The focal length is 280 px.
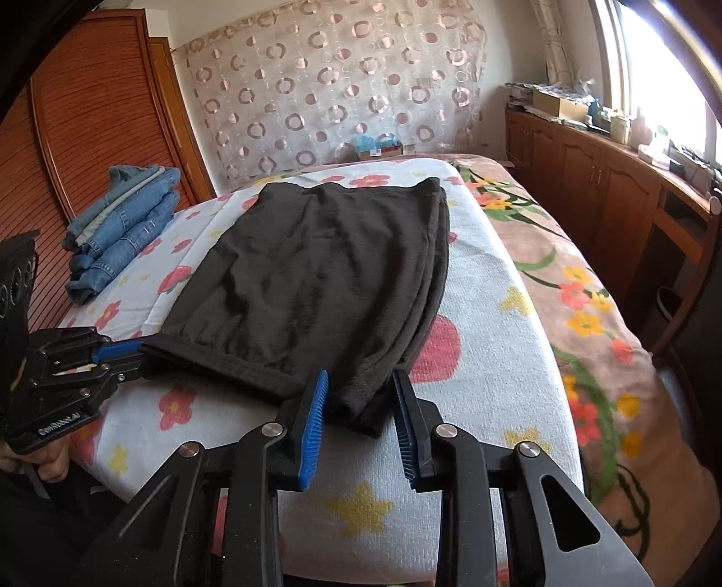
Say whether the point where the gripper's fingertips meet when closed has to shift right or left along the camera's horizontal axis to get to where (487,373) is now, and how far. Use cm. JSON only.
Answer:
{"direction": "right", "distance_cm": 6.1}

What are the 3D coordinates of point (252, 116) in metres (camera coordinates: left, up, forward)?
(0.797, 1.487, 1.663)

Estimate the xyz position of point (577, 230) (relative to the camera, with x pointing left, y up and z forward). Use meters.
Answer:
(-1.139, 0.436, 1.106)

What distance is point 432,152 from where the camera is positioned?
1.783 metres

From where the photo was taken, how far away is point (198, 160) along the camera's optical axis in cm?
180.8

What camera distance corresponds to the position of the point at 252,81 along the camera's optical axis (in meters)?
1.456

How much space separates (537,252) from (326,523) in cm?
68.5

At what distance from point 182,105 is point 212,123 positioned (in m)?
0.331

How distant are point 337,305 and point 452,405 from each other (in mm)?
96

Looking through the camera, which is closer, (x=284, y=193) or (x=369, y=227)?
(x=369, y=227)

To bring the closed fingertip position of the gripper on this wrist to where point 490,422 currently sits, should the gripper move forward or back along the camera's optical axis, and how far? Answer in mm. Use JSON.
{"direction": "back", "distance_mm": 23}

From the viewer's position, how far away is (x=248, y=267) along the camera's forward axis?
0.753 ft

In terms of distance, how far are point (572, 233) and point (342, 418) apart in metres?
1.619

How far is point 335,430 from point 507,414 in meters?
0.077

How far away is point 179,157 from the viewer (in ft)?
3.490

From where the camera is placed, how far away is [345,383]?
13.0 centimetres

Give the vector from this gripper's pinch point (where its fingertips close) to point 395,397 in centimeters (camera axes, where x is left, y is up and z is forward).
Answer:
(-1.3, 0.5, -2.5)

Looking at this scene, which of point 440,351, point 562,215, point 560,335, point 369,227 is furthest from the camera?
point 562,215

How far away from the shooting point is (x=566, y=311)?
0.417 meters

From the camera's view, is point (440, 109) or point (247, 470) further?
point (440, 109)

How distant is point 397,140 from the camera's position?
173.3 centimetres

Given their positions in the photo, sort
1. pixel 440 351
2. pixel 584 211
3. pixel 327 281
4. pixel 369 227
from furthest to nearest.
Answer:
pixel 584 211 → pixel 369 227 → pixel 327 281 → pixel 440 351

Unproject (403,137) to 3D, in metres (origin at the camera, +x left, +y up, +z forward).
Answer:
(-0.327, 1.273, 1.750)

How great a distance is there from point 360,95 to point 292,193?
184.1 centimetres

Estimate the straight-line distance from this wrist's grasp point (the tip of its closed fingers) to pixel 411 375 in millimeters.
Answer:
26

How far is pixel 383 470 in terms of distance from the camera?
0.337 feet

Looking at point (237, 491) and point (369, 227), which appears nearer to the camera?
point (237, 491)
